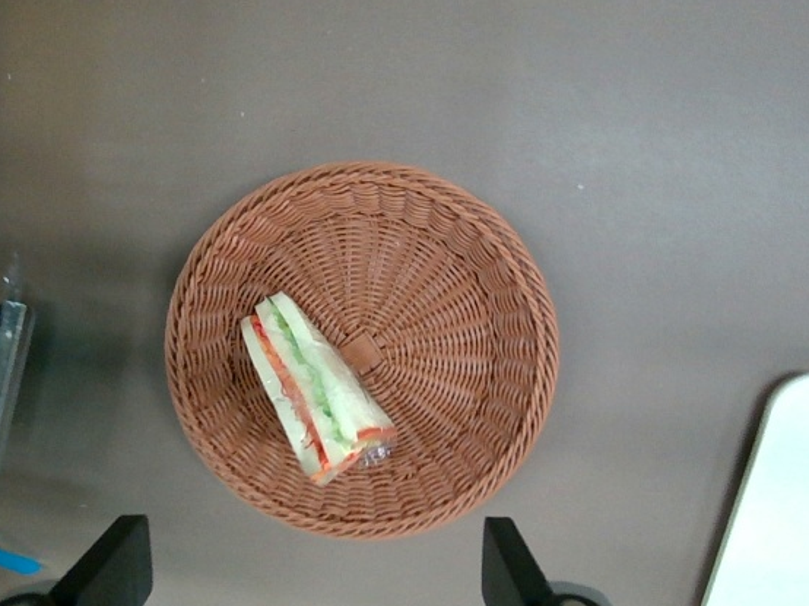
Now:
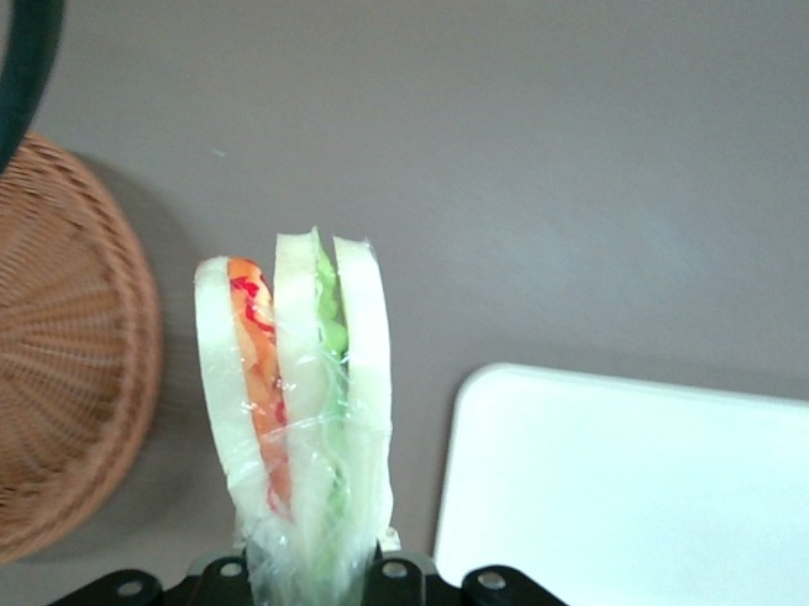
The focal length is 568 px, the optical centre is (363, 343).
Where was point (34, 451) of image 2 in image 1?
[414, 442]
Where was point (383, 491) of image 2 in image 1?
moved
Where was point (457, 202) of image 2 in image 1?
[793, 226]
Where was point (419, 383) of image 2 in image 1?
[735, 383]
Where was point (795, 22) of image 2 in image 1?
out of view
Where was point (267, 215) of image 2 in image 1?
[618, 240]
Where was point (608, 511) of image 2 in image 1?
out of view
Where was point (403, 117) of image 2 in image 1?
[755, 148]
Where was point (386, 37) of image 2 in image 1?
[750, 69]
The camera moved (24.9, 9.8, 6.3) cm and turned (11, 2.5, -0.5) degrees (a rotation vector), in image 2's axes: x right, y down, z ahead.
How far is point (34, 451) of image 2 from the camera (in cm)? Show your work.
In image 1: (414, 442)
Lens distortion: small
Corrected for the turn = (414, 442) rotated by (-11, -2.5, 0.5) degrees = (390, 560)
Disparity in x = 390 - 34 = 356 px
Pixels from centre = 390 - 363 = 27 px
Depth = (focal length · move right - pixels from centre · move ahead) / disparity = (568 · 24.9 - 27 · 6.3) / 356 = (14143.2 - 170.1) / 356 = 13973.1 / 356 = 39.3 cm
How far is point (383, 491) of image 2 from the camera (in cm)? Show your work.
In image 1: it moved, so can't triangulate
Depth by eye ≈ 13.1 cm
